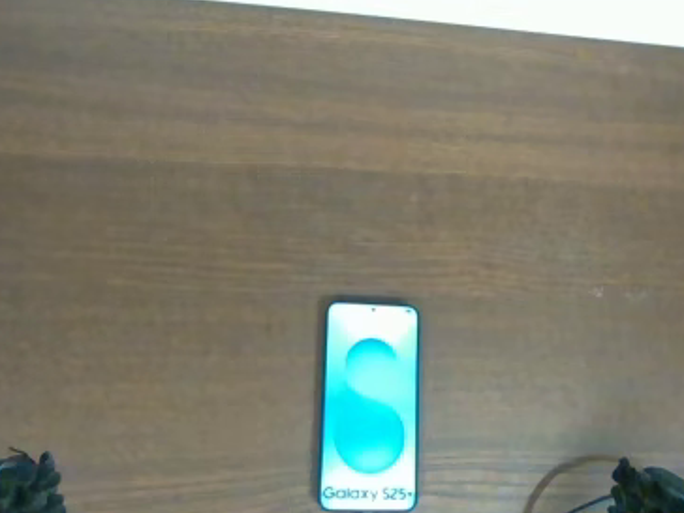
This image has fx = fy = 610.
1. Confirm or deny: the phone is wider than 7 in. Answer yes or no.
no
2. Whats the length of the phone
roughly 6.2 in
